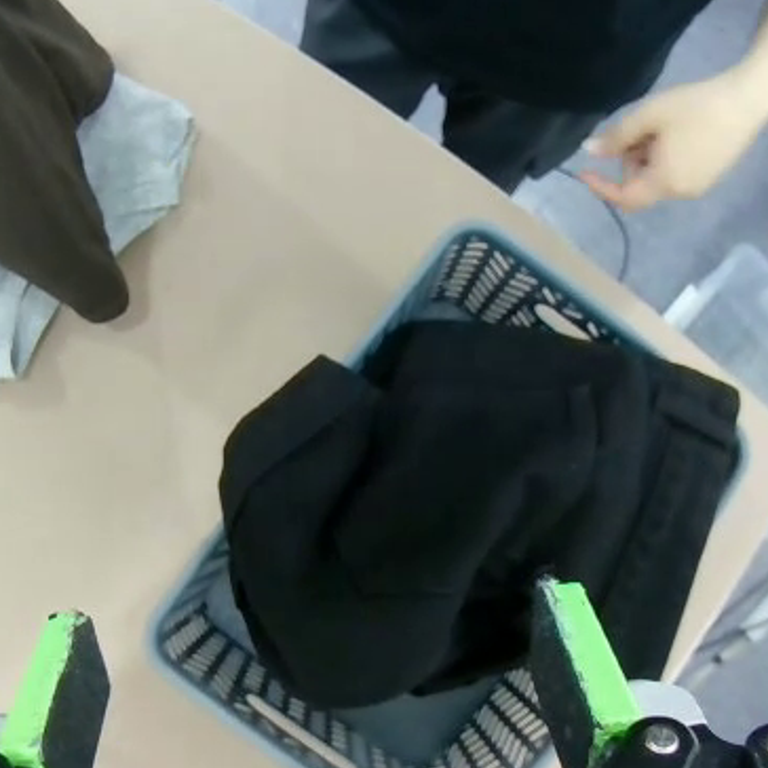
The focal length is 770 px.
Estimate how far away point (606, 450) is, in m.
0.356
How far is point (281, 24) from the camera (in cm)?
146.3
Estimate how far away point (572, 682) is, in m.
0.111
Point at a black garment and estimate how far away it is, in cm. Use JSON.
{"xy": [401, 496], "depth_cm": 35.7}
